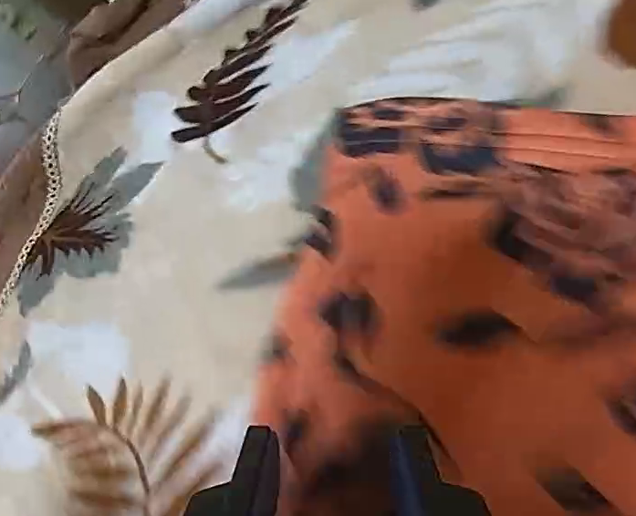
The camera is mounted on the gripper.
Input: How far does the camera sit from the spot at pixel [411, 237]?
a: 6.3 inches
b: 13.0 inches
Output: a: 6.3 inches
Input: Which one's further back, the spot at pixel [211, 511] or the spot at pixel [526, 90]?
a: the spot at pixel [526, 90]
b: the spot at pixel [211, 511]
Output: a: the spot at pixel [526, 90]
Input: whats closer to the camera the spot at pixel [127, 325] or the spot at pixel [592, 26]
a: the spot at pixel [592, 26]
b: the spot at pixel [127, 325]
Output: a: the spot at pixel [592, 26]
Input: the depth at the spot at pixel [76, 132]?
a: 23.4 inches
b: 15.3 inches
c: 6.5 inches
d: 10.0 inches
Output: b: 15.3 inches
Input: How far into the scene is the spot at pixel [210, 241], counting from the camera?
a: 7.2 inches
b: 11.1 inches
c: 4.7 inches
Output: b: 11.1 inches
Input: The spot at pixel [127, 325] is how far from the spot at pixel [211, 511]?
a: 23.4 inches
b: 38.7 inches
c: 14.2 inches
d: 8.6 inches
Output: d: 8.6 inches
